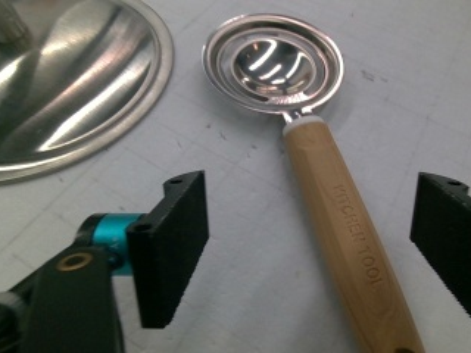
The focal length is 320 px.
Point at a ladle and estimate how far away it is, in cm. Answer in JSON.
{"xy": [271, 58], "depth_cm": 17.3}
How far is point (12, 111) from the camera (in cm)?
14.7
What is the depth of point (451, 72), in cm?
19.2
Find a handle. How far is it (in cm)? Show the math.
Location: (358, 264)
Edges: (323, 251), (375, 230)
Apparent size = √((375 - 323)² + (251 - 230)²) = 56 px
True size ≈ 2.1 cm
Distance from the camera = focal length · true size / apparent size = 320 · 2.1 / 56 = 12.0 cm
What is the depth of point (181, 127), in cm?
15.7
